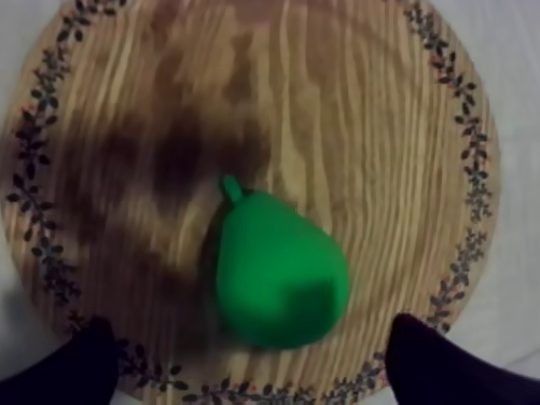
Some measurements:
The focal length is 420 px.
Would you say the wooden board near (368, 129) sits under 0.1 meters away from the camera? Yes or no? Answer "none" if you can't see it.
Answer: no
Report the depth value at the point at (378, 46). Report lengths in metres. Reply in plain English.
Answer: Looks like 0.257 meters.
